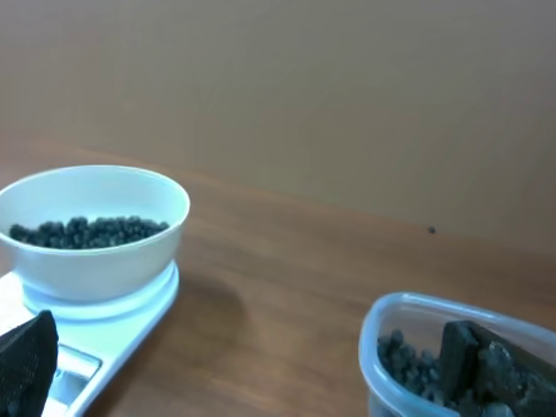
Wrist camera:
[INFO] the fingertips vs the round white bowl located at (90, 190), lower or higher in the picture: lower
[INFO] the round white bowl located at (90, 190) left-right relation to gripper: left
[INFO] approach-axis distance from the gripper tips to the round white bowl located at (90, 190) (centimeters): 32
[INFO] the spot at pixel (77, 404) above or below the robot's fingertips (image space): below
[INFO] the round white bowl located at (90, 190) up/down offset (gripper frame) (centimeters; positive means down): 11
